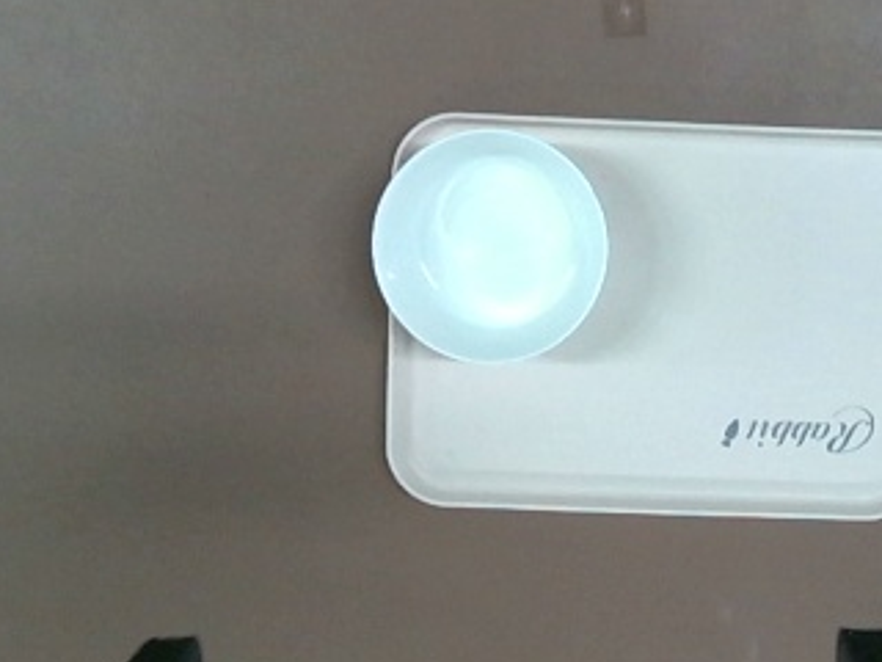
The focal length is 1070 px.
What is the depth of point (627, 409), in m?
0.605
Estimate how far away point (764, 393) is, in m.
0.605
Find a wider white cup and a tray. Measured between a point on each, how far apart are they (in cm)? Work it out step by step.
Wider white cup: at (489, 238), depth ~ 57.6 cm
Tray: at (745, 376), depth ~ 60.4 cm
Difference across the image ~ 16.2 cm
Depth difference = 60.4 - 57.6 = 2.8 cm
Total distance = sqrt(difference across the image**2 + depth difference**2) = sqrt(16.2**2 + 2.8**2) = 16.4 cm
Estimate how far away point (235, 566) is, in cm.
60.8
